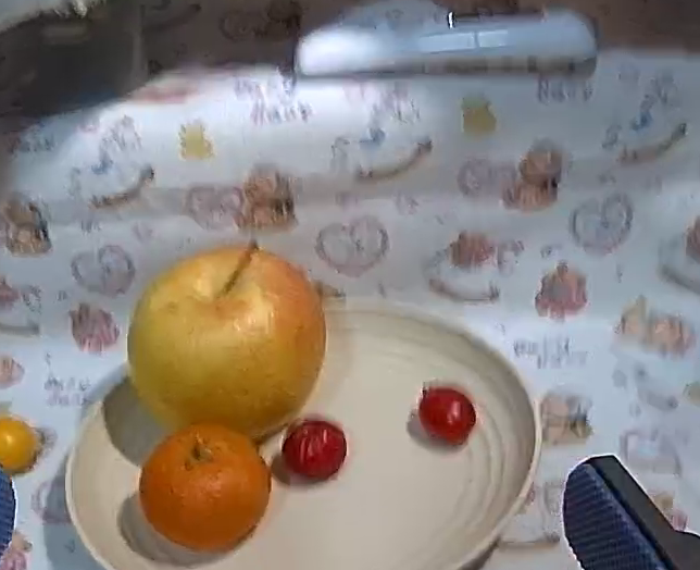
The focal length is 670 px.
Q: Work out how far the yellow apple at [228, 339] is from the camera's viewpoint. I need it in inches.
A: 10.0 in
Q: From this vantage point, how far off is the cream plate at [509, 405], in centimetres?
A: 28.0 cm
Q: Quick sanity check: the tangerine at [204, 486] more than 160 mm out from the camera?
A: Yes
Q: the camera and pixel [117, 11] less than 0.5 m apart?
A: Yes
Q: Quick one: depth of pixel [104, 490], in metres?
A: 0.261 m
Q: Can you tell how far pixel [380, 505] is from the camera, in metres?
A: 0.254 m
